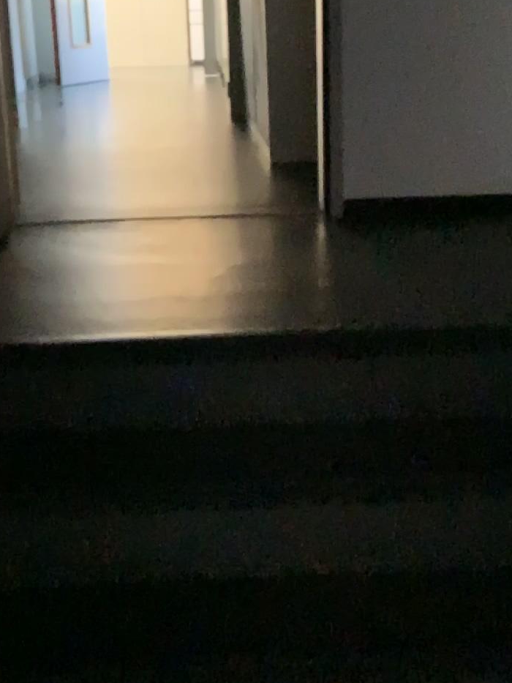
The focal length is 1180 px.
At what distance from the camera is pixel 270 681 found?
1.73 m

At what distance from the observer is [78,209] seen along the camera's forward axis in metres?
3.44

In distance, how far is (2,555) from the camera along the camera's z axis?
1950 mm

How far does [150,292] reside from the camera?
98.6 inches

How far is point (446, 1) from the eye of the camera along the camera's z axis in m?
3.20

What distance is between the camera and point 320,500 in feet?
6.51

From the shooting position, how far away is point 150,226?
3.23 metres

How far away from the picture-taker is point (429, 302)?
2.37 meters

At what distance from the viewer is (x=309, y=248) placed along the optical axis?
9.55 feet
